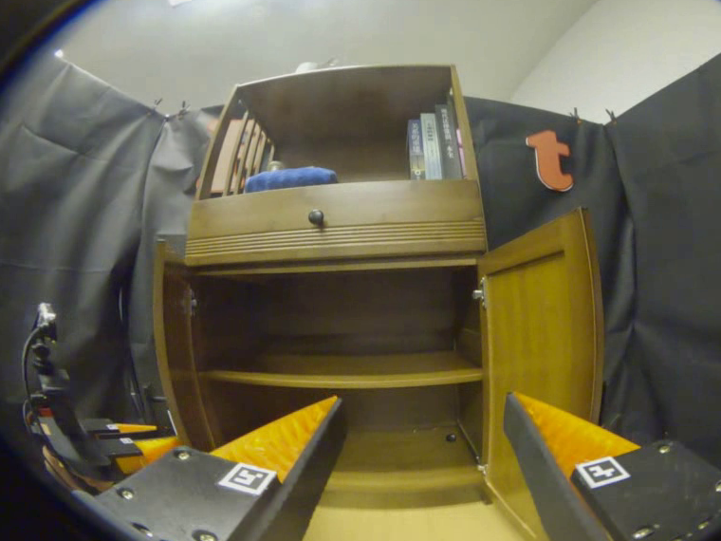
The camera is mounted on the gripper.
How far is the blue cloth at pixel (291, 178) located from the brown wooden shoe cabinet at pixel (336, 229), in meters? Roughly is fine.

0.16 m.

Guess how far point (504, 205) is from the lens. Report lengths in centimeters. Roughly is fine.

87 cm.

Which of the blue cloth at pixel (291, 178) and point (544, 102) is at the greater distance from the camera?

Point (544, 102).

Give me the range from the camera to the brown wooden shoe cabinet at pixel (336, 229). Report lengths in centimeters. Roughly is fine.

49 cm.

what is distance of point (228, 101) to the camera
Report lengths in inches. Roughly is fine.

25 in.

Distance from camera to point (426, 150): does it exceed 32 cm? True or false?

True.

